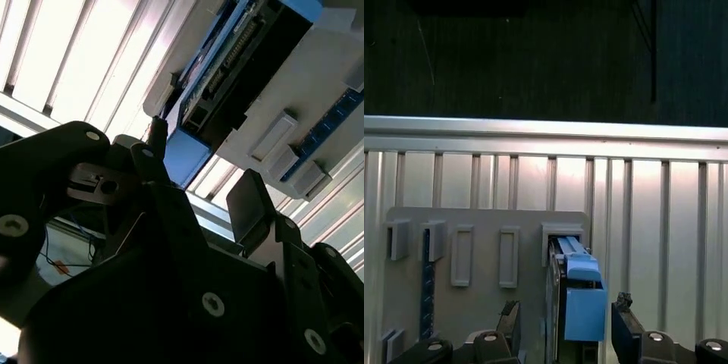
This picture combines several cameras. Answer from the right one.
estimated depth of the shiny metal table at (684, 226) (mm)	310
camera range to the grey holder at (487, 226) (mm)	300
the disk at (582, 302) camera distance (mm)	151
